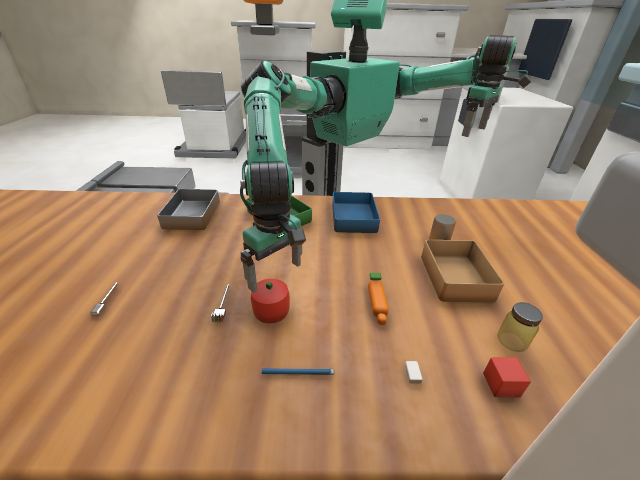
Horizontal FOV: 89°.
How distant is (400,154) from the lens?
167.03 inches

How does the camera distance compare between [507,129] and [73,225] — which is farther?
[507,129]

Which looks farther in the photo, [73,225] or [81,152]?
[81,152]

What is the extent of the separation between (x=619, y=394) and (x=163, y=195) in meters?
1.274

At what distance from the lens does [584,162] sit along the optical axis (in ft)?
12.950

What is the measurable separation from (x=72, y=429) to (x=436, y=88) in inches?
59.55

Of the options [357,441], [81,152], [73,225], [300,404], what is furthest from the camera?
[81,152]

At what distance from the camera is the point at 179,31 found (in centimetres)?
482.4

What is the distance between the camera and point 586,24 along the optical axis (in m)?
3.124

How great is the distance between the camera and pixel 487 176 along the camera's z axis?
272.4cm

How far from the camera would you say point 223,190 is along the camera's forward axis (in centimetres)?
325.2

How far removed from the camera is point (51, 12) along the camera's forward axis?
4.687m

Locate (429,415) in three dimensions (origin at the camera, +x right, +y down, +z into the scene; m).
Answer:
(0.187, 0.299, 0.552)

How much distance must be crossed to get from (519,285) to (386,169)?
3135mm

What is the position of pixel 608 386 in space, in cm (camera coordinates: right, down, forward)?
(26.3, 13.4, 29.6)

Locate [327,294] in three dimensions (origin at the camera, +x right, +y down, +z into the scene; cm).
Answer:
(1.8, 13.2, 78.7)

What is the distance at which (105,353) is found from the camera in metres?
0.637

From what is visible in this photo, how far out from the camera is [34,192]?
3.904 feet

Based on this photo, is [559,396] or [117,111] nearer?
[559,396]

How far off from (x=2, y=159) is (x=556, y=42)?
628.4cm

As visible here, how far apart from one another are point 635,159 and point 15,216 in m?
1.462

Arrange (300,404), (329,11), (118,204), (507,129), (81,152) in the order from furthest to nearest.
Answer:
(329,11) > (81,152) > (507,129) > (118,204) > (300,404)

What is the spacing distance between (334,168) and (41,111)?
637.2 cm
